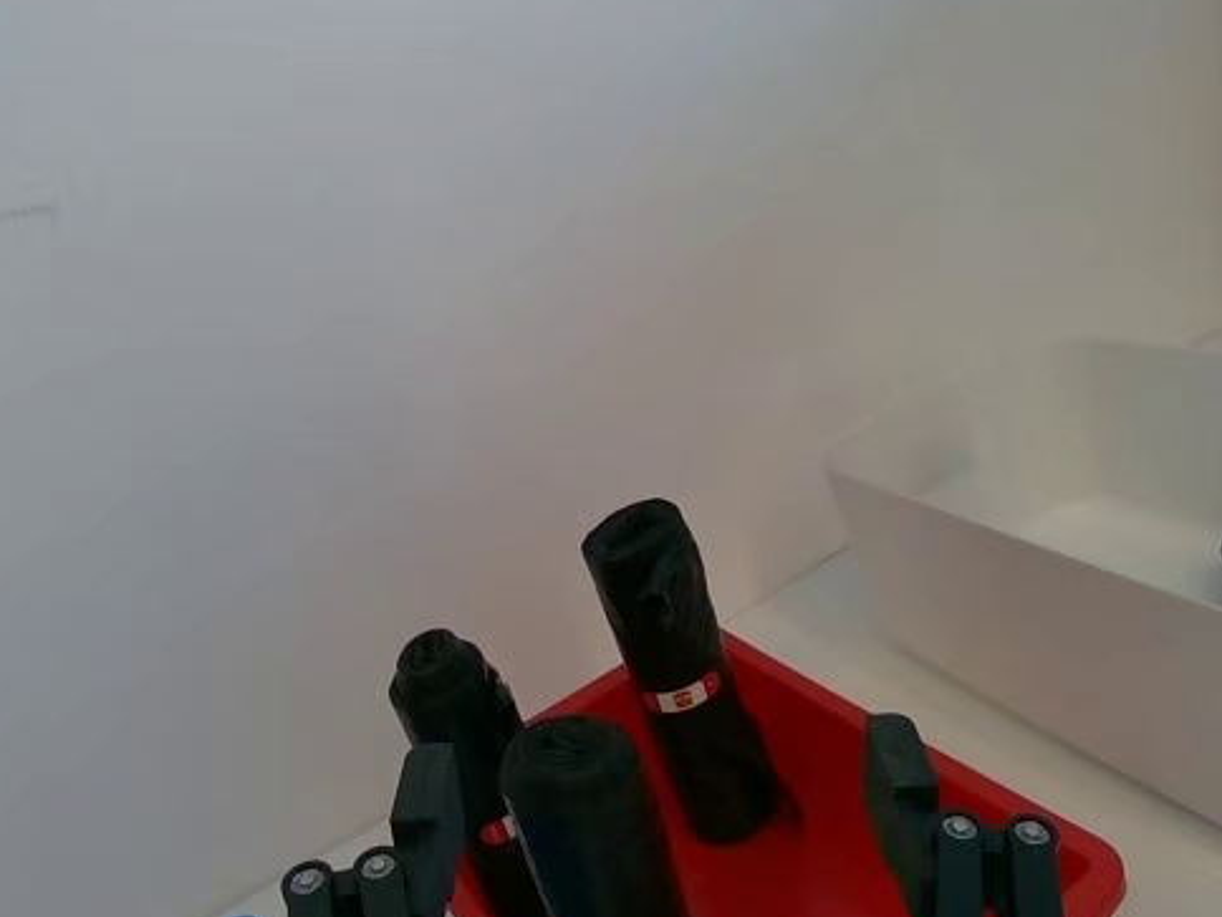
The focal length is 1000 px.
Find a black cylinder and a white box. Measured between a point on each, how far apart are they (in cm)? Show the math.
Black cylinder: pixel (642, 551), depth ≈ 39.3 cm
White box: pixel (1038, 511), depth ≈ 61.5 cm
Difference across the image ≈ 25.1 cm
Depth difference = 61.5 - 39.3 = 22.2 cm
Total distance = sqrt(difference across the image^2 + depth difference^2) = sqrt(25.1^2 + 22.2^2) = 33.5 cm
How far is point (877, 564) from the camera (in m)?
0.52
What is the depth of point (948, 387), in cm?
58.2
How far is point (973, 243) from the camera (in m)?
0.68
